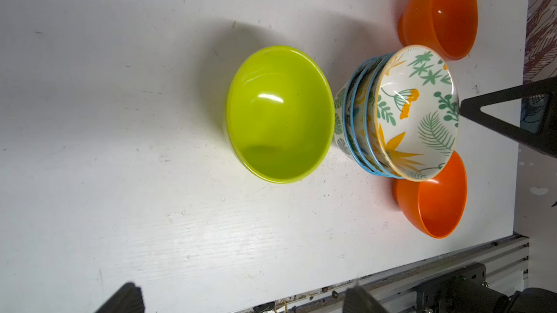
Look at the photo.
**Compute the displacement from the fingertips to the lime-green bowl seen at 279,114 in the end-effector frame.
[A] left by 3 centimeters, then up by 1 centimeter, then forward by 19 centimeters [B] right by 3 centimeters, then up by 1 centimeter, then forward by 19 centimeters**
B

